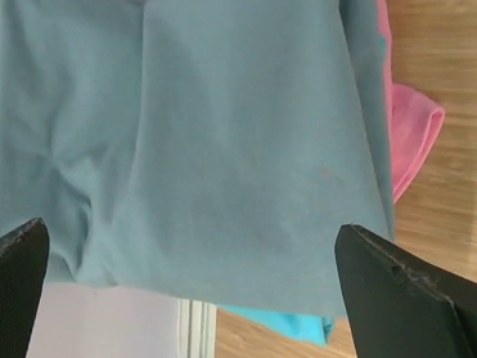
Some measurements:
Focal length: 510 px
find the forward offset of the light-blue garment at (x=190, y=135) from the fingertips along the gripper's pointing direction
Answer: The approach-axis offset between the TCP and the light-blue garment at (x=190, y=135) is 0.104 meters.
